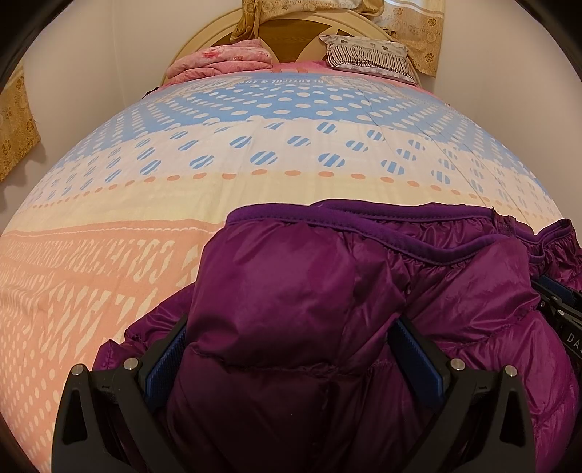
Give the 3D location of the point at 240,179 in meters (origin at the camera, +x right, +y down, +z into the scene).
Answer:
(-0.051, -0.069, 0.206)

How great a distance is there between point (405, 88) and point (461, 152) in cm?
74.1

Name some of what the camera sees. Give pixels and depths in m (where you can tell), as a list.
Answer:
- striped pillow (367,54)
- gold curtain (14,123)
- bed sheet (254,145): 0.248 m
- round headboard (287,32)
- folded pink quilt (222,58)

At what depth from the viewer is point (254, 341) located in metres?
0.067

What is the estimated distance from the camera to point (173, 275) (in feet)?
0.453

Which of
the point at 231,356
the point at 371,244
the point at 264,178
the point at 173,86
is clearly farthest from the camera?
the point at 173,86

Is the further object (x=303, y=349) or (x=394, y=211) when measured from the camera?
(x=394, y=211)

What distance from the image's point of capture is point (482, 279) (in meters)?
0.091

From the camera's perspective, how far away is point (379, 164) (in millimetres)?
232

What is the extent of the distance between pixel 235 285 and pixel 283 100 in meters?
0.450

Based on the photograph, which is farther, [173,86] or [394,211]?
[173,86]

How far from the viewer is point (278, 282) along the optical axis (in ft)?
0.243

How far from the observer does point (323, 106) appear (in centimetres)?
37.2

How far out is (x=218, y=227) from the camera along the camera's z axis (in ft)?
0.546

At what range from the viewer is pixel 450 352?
8.3 cm

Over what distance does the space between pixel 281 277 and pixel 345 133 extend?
0.935 feet

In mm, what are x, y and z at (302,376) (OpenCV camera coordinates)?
(3, 44, 70)

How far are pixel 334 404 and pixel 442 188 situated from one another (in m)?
0.254
